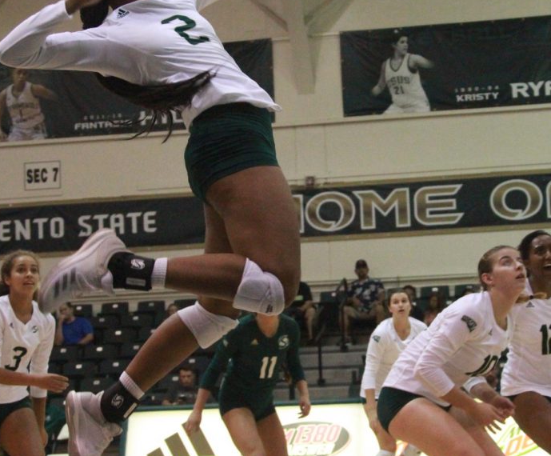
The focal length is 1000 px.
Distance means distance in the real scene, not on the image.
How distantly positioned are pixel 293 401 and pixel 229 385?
13.9 feet

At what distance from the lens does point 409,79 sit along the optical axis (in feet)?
56.5

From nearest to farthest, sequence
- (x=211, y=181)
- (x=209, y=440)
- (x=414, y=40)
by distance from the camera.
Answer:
(x=211, y=181), (x=209, y=440), (x=414, y=40)

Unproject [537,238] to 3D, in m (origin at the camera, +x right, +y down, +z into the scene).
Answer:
(1.70, 0.07, 6.52)

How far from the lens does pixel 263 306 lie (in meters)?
3.70

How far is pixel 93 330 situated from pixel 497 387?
23.2ft

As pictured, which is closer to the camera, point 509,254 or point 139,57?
point 139,57

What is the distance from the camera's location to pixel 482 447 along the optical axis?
579 centimetres

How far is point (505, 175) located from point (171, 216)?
19.2ft

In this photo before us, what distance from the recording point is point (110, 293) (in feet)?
12.5

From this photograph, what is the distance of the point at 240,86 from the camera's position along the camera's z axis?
396 cm

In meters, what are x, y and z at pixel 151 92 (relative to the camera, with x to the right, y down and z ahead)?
(-0.49, -0.54, 3.98)

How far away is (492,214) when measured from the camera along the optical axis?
672 inches

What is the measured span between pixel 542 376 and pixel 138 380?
327 centimetres

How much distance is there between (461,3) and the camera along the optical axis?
17228 mm

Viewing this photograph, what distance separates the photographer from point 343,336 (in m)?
15.5

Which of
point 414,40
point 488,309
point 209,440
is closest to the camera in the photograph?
point 488,309

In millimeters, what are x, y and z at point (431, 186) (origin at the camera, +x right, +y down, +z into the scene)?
(2682, -722, 17269)

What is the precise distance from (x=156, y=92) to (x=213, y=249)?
684mm

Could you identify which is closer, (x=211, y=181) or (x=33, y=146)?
(x=211, y=181)

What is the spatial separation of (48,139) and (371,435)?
373 inches

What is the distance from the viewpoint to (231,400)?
7.93 m

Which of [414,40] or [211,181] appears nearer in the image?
[211,181]
